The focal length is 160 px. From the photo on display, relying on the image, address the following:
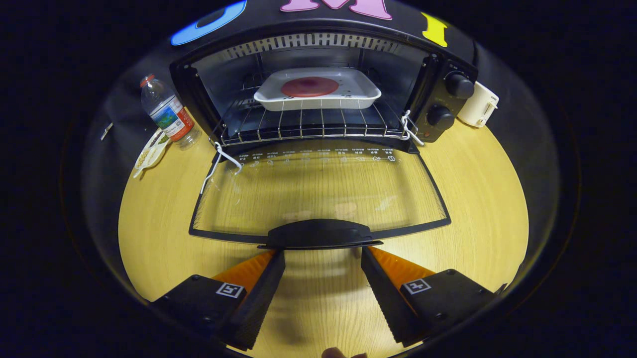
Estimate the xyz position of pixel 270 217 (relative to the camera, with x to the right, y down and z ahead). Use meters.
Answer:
(-0.056, 0.040, 0.168)

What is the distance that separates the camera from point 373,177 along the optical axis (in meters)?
0.192

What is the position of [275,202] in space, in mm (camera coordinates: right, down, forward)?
(-53, 22, 176)

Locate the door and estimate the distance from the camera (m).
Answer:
(318, 191), 0.183 m

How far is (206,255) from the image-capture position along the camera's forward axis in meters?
0.143

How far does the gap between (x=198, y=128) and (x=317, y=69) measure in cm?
25.5

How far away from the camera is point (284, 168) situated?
19.8cm

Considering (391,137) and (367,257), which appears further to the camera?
(391,137)

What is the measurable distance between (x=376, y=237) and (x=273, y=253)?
94mm

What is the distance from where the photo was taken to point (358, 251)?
0.151m

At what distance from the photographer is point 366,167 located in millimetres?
198

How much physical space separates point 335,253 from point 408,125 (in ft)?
0.628

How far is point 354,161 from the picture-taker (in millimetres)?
202

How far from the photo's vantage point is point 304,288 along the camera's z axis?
132mm

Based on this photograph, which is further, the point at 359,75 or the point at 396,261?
the point at 359,75

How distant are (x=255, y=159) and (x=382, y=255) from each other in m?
0.199

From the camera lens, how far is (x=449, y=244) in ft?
0.485
